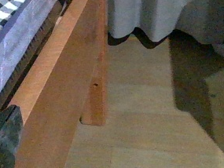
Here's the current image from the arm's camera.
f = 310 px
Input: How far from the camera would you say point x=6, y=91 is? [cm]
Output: 27.1 centimetres
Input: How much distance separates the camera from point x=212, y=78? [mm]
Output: 970 millimetres
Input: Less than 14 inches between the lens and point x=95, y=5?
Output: No
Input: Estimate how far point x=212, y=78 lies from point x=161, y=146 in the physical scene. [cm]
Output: 32.9 centimetres
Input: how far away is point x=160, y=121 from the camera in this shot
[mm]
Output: 826 millimetres
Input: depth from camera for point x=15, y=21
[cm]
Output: 28.7 centimetres
